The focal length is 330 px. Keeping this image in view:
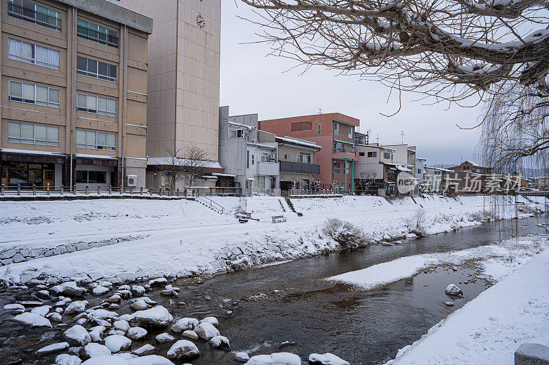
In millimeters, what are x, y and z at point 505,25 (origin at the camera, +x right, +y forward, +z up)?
(2826, 3984, 1923)

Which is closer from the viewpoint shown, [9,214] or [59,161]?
[9,214]

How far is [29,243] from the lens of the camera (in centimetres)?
1545

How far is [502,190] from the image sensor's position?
12594 mm

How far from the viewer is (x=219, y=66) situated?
3850 cm

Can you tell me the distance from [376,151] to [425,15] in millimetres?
52535

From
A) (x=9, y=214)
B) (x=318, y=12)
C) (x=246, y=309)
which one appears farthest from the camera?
(x=9, y=214)

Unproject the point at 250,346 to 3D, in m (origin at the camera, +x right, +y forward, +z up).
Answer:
(-0.67, 9.16, -4.60)

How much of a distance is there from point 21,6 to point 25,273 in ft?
69.5

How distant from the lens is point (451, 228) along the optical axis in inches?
1342

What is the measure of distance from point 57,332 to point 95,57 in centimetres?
2506

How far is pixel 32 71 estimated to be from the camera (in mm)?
24219

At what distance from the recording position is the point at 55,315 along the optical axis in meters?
10.5

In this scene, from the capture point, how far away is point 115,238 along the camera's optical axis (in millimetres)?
18141

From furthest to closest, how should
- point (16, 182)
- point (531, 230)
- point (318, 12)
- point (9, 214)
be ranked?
point (531, 230)
point (16, 182)
point (9, 214)
point (318, 12)

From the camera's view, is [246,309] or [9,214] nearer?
[246,309]

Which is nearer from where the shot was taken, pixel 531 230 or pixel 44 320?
pixel 44 320

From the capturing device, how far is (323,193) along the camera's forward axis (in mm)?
40844

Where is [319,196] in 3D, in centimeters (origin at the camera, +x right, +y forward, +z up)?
(535, 3872, -171)

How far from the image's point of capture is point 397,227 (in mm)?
30078

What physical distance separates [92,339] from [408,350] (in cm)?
825

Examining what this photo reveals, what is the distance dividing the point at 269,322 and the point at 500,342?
6641mm

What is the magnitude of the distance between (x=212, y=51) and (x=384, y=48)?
3680cm
